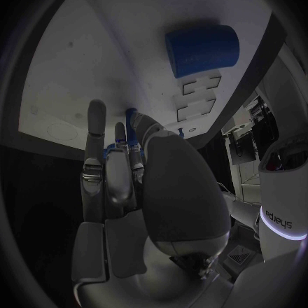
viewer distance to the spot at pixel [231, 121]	1.150 metres.
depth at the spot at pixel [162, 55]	0.071 metres.
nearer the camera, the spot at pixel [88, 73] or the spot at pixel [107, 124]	The spot at pixel [88, 73].
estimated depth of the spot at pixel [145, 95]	0.115 metres.
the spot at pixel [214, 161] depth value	1.193 metres.
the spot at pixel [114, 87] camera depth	0.083 metres.
